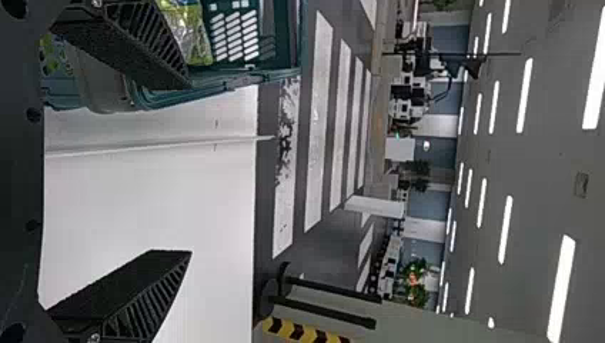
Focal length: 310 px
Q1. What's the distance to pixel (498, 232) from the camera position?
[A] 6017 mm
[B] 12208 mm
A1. [A]

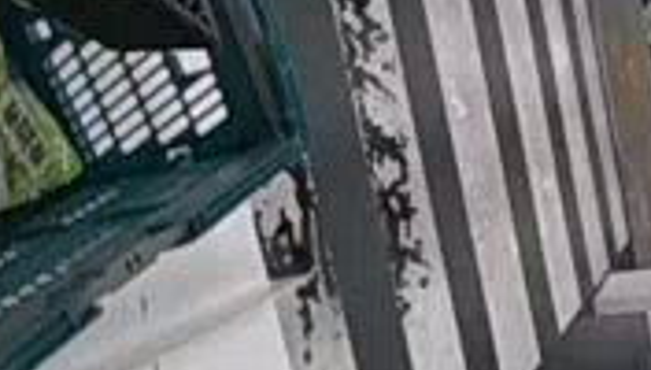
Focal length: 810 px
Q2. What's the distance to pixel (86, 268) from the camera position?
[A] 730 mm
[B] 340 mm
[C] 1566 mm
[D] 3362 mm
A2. [B]

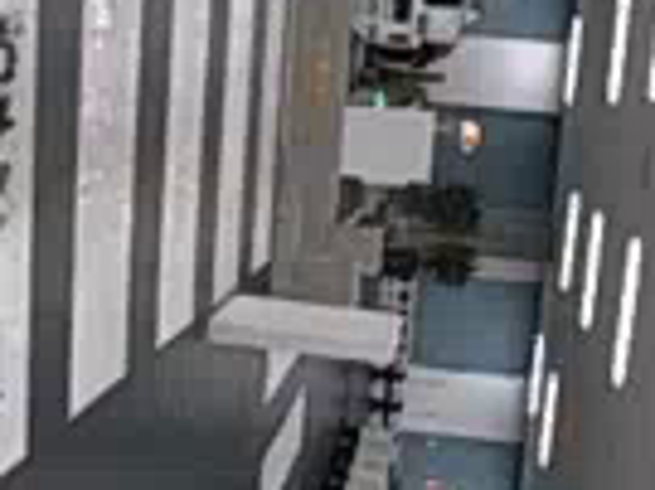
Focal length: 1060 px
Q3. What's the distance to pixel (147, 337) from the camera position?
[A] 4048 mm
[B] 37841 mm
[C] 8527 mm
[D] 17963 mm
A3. [A]

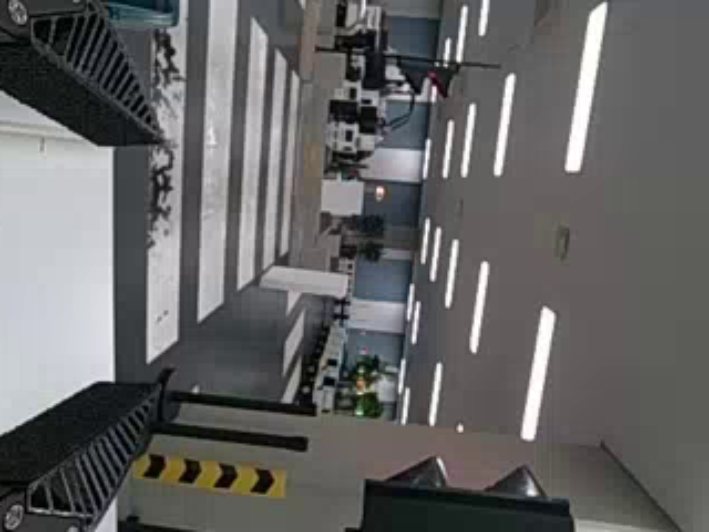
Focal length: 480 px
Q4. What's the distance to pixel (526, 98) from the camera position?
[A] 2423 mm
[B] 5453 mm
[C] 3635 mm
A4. [B]

